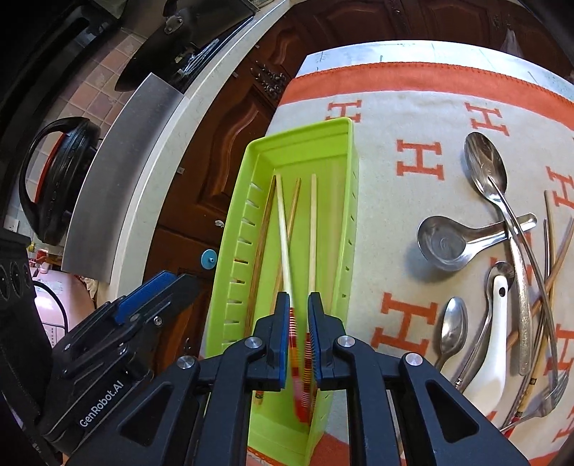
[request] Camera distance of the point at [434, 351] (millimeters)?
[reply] 129 mm
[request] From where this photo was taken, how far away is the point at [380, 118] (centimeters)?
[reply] 20.2 cm
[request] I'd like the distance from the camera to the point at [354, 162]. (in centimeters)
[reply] 17.2 cm
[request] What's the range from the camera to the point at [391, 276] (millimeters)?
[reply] 163 mm
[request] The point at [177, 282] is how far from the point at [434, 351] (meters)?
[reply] 0.186 m
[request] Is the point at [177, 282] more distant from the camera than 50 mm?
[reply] yes
